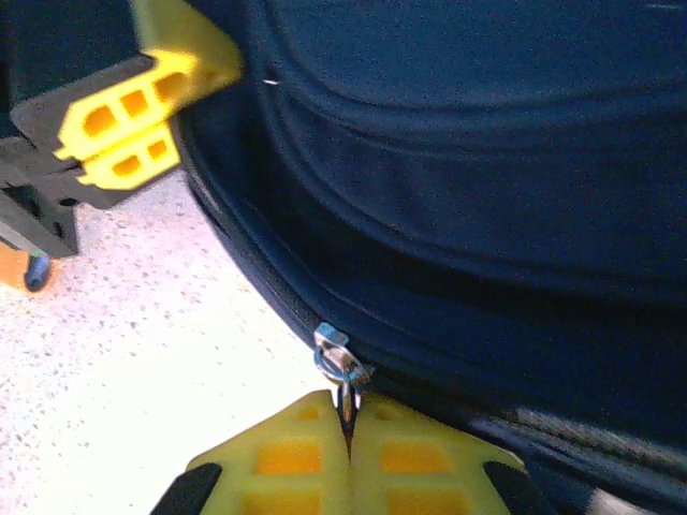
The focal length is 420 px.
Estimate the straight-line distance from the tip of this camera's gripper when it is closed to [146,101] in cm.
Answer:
10.6

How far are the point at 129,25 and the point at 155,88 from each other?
1.7cm

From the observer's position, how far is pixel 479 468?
61 mm

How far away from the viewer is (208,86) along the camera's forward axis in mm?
133

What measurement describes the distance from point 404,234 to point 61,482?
25.9 cm

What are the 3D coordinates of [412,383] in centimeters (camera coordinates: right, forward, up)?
(1.4, 8.6, -2.5)

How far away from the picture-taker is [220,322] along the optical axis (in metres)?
0.205

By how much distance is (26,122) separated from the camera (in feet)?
0.343

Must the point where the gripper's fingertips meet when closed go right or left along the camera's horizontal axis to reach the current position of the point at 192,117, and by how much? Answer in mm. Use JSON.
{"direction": "left", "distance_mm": 49}

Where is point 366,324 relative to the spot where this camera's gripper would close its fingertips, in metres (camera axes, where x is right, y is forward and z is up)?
(0.003, 0.002, 0.020)

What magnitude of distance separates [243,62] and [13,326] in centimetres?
27.0

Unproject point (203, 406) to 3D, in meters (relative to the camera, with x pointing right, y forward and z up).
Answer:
(-0.068, 0.202, -0.070)

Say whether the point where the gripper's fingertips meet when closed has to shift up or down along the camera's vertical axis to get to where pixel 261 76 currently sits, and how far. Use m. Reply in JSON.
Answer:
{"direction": "up", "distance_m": 0.093}

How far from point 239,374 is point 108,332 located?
100 millimetres

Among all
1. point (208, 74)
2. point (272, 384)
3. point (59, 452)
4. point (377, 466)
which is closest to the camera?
point (377, 466)

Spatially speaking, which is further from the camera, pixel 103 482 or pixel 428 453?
pixel 103 482

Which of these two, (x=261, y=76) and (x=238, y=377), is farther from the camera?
(x=238, y=377)

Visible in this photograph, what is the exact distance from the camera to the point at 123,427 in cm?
22.4

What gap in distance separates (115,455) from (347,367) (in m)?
0.201

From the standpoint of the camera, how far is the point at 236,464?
0.063 metres

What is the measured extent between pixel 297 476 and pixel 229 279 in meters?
0.155

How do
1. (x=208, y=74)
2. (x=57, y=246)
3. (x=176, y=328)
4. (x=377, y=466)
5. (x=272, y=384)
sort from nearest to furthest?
1. (x=377, y=466)
2. (x=208, y=74)
3. (x=57, y=246)
4. (x=272, y=384)
5. (x=176, y=328)

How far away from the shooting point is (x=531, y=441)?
0.249 feet

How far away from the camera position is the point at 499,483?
57 mm

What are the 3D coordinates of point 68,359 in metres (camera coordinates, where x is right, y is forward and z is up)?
(-0.170, 0.255, -0.060)

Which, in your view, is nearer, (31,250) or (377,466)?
(377,466)

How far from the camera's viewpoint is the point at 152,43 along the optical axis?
0.372 ft
